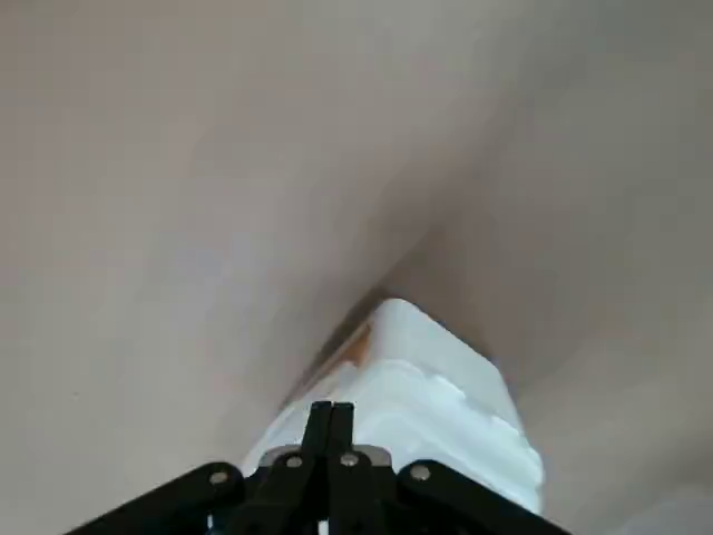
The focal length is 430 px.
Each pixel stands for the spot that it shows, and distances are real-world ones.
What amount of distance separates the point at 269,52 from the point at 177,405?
1.159 feet

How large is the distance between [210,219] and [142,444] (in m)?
0.291

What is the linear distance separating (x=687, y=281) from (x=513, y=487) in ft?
0.721

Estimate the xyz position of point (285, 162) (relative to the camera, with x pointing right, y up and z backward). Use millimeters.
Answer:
(-56, 83, -335)

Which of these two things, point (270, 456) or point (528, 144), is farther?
point (528, 144)

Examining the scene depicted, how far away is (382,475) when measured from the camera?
0.361 ft

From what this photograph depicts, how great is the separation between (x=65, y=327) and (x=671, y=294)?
55.0cm

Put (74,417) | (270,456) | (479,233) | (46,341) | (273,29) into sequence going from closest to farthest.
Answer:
(270,456) → (273,29) → (479,233) → (46,341) → (74,417)

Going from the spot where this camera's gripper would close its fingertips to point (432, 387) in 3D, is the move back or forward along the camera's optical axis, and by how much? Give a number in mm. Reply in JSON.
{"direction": "forward", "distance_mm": 115}

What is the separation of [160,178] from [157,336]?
0.515 ft

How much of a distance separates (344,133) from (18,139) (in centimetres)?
27.1

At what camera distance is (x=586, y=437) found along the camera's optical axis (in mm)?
409

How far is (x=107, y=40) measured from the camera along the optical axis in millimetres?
313

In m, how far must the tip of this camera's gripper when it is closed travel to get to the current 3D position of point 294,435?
0.170

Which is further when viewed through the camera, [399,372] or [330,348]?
[330,348]

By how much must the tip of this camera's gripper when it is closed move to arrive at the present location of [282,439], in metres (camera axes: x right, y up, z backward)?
(-0.048, -0.072, -0.164)

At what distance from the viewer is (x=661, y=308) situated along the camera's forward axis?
0.349 metres

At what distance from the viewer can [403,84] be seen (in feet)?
0.994

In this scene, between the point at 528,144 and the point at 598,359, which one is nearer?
the point at 528,144

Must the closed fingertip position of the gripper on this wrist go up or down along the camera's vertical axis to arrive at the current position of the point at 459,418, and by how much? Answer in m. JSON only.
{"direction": "down", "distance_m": 0.038}

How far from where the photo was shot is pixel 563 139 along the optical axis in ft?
1.003

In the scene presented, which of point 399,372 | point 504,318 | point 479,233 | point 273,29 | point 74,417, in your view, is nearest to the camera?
point 399,372

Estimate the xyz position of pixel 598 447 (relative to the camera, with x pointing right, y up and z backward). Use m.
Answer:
(0.232, -0.172, -0.412)

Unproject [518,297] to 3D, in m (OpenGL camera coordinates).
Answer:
(0.134, -0.023, -0.359)

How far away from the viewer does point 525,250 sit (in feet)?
1.122

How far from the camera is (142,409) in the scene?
0.458 m

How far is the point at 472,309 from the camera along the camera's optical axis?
0.368m
